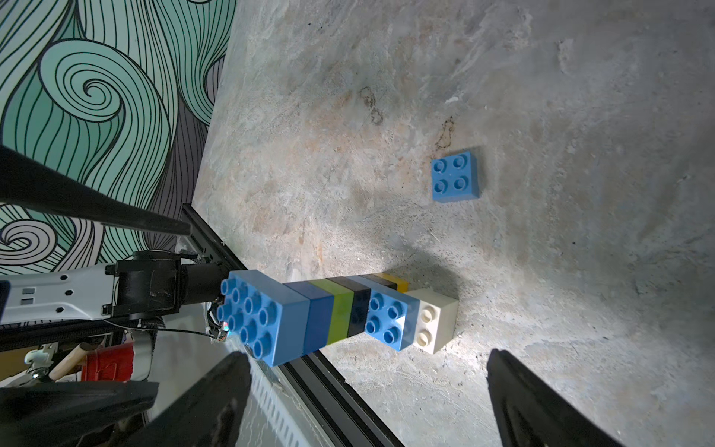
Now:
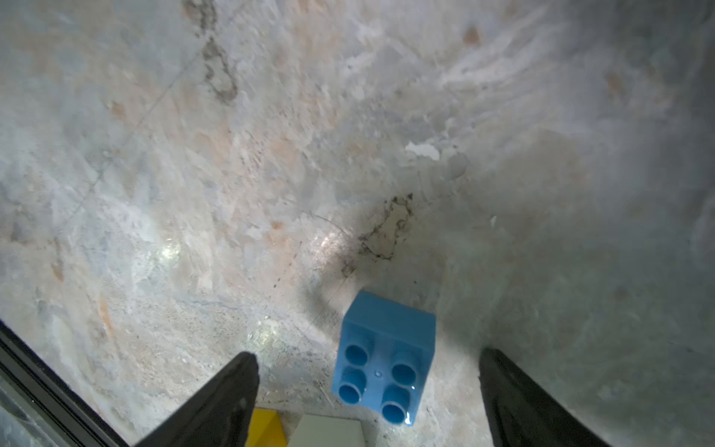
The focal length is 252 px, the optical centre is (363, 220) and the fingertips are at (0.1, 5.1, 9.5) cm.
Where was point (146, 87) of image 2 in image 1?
[350, 135]
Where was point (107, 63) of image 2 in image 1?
[337, 135]
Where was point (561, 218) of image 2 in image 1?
[511, 92]
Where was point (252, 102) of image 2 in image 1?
[388, 119]
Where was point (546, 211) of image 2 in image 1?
[504, 93]
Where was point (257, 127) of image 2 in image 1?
[391, 126]
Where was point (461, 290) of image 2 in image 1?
[483, 141]
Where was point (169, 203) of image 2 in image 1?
[356, 175]
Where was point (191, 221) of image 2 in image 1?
[365, 177]
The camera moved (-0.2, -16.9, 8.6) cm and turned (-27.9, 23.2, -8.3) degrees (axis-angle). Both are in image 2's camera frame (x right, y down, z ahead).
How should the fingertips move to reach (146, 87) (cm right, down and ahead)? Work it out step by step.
Same point in image 1: (350, 135)
Lens distortion: small
Corrected for the turn = (350, 135) rotated by (27.9, -23.2, 8.3) degrees = (240, -86)
Disparity in y = -86 - 87 = -173 px
Pixels from centre = -86 - 220 = -306 px
Depth = (focal length × move down - pixels from centre × move ahead) / disparity = (252 × (-16.9) - (-306) × 8.6) / (-173) = (-4258.8 - (-2631.6)) / (-173) = -1627.2 / (-173) = 9.4 cm
Right of the camera ≈ -8.1 cm
Down from the camera ≈ -4.7 cm
Offset = (right, down, depth) - fingertips = (-8.1, -4.7, 9.4) - (0.1, 5.1, 9.5) = (-8.2, -9.8, -0.1) cm
Would closing now pinch that exact spot? no
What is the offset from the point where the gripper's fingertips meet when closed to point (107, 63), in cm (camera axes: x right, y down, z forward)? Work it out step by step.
Same point in image 1: (337, 135)
Lens distortion: small
Corrected for the turn = (337, 135) rotated by (27.9, -23.2, 8.3) degrees = (217, -97)
Disparity in y = -97 - 63 = -160 px
Pixels from centre = -97 - 220 = -317 px
Depth = (focal length × move down - pixels from centre × move ahead) / disparity = (252 × (-16.9) - (-317) × 8.6) / (-160) = (-4258.8 - (-2726.2)) / (-160) = -1532.6 / (-160) = 9.6 cm
Right of the camera ≈ -9.8 cm
Down from the camera ≈ -5.6 cm
Offset = (right, down, depth) - fingertips = (-9.8, -5.6, 9.6) - (0.1, 5.1, 9.5) = (-9.9, -10.7, 0.1) cm
Would closing now pinch that exact spot? no
